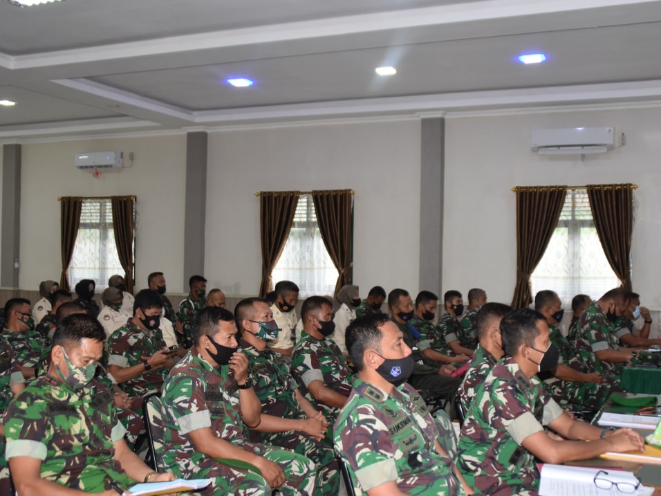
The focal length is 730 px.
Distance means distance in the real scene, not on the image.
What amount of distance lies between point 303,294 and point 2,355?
231 inches

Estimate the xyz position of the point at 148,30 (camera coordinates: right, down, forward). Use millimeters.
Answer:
(-1663, -1987, 6716)

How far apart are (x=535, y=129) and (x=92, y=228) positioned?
6927 mm

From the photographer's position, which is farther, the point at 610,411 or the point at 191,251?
the point at 191,251

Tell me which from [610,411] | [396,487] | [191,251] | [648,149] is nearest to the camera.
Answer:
[396,487]

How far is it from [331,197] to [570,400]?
5327 mm

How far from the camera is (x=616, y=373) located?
238 inches

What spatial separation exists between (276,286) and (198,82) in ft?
10.6

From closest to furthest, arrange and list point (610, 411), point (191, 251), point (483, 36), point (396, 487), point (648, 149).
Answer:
point (396, 487), point (610, 411), point (483, 36), point (648, 149), point (191, 251)

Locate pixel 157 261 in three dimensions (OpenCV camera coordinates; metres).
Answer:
(-2.65, 0.20, 11.20)

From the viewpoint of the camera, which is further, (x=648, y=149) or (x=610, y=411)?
(x=648, y=149)

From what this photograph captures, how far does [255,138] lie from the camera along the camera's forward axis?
10649 millimetres

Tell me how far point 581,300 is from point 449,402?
235cm

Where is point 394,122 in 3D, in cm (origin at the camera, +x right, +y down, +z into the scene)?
(86, -168, 985)

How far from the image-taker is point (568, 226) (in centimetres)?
923

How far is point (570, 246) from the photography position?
9.22 meters

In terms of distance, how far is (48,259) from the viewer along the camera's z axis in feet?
39.4

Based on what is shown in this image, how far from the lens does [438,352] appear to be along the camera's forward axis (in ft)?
21.8

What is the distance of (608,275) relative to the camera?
9017 millimetres

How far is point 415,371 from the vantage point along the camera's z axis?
20.1 feet

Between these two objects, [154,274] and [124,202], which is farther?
[124,202]

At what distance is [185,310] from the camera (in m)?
8.30

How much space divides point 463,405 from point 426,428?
1003 mm
